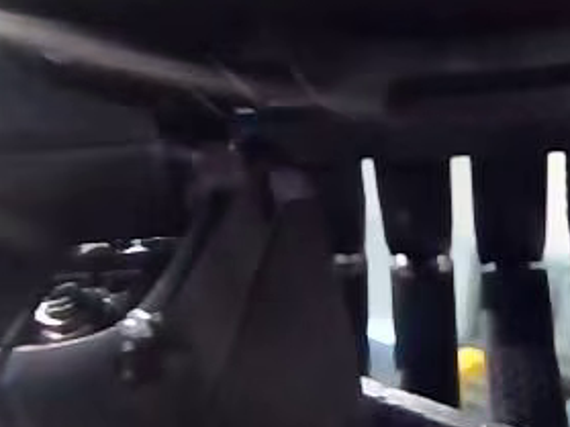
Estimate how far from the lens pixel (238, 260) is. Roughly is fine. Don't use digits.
Six centimetres
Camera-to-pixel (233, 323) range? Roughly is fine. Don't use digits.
Six centimetres
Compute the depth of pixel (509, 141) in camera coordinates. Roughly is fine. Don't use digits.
Eight centimetres
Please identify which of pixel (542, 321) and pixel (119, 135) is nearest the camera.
Pixel (119, 135)
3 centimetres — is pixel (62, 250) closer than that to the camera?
No
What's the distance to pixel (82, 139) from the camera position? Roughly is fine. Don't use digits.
Seven centimetres
